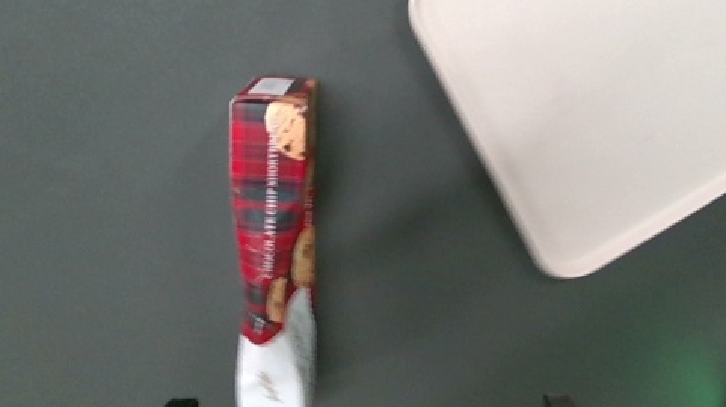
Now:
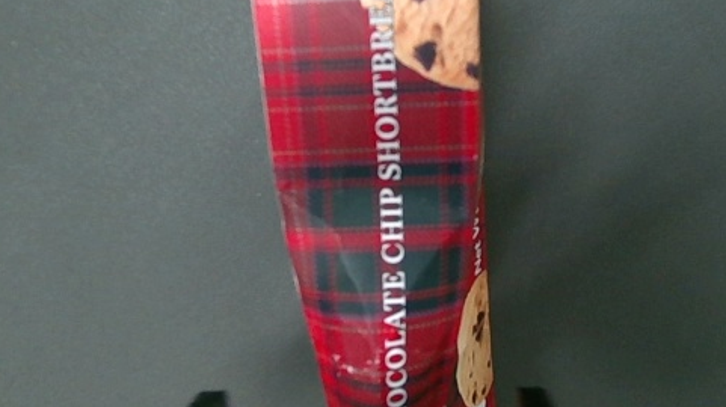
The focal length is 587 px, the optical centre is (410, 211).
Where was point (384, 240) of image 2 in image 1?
[267, 206]
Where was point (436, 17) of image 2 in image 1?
[291, 137]
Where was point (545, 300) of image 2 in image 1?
[340, 237]
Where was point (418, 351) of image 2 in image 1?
[278, 245]
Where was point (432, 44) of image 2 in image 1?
[289, 145]
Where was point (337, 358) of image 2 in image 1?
[246, 245]
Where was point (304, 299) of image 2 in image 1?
[237, 225]
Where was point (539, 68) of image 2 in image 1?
[344, 132]
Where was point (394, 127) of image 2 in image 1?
[275, 169]
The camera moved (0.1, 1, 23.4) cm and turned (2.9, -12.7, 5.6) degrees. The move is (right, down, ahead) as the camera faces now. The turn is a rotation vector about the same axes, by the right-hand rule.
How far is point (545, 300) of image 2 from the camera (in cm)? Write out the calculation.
Match in image 1: (340, 237)
Lens distortion: small
With the camera's turn undone = (340, 237) rotated by (-2.9, 12.7, -5.6) degrees = (475, 267)
Shift in x = 475 - 545 = -70 px
Pixels from centre = 475 - 410 = 65 px
Depth = (focal length · move right - pixels from centre · move ahead) / shift = (587 · 0.1 - 65 · 23.4) / (-70) = (58.7 - 1521) / (-70) = -1462.3 / (-70) = 20.9 cm
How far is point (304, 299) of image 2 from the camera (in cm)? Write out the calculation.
Match in image 1: (237, 225)
Lens distortion: small
With the camera's turn undone = (237, 225) rotated by (-2.9, 12.7, -5.6) degrees = (375, 264)
Shift in x = 375 - 304 = 71 px
Pixels from centre = 375 - 410 = -35 px
Depth = (focal length · move right - pixels from centre · move ahead) / shift = (587 · 0.1 - (-35) · 23.4) / 71 = (58.7 - (-819)) / 71 = 877.7 / 71 = 12.4 cm
